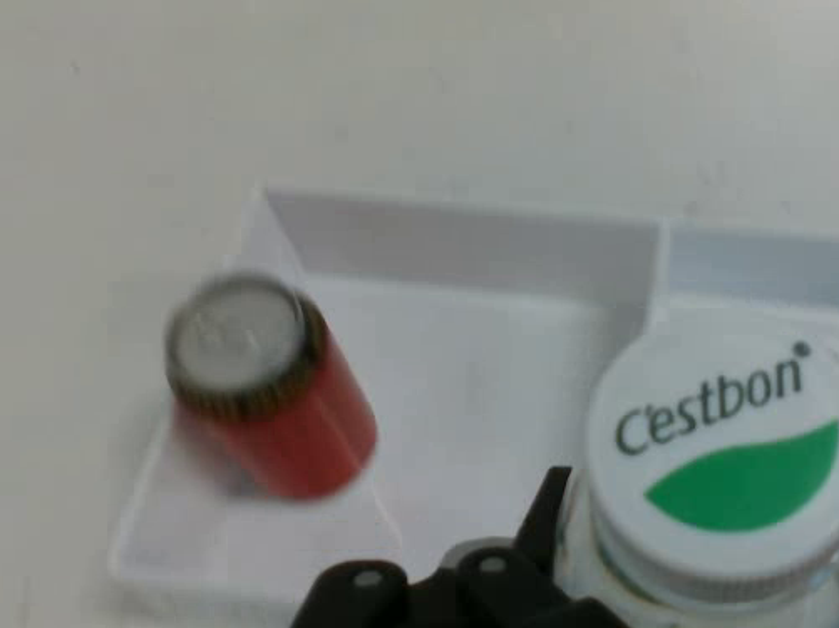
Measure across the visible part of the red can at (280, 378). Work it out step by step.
Real size ≈ 6.0 cm
Edges: (219, 440), (329, 330)
Apparent size = √((329 - 219)² + (440 - 330)²) = 156 px
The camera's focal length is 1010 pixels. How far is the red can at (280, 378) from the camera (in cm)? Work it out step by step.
Depth = focal length · real size / apparent size = 1010 · 6.0 / 156 = 38.8 cm
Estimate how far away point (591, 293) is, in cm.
48.0
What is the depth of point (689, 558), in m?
0.129
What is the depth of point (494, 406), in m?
0.472
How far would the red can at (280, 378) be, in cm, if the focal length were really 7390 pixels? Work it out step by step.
Depth = focal length · real size / apparent size = 7390 · 6.0 / 156 = 284.2 cm
